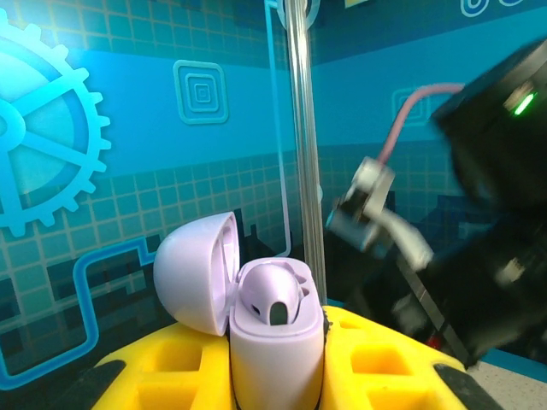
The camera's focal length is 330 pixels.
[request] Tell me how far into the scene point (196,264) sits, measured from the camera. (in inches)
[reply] Around 2.8 inches.
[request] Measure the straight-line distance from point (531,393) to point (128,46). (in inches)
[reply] Around 33.4 inches.
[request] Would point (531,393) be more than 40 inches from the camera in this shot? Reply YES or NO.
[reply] NO.
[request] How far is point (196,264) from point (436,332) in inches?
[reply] Around 6.0 inches.
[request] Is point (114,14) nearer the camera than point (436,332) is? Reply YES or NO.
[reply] NO.
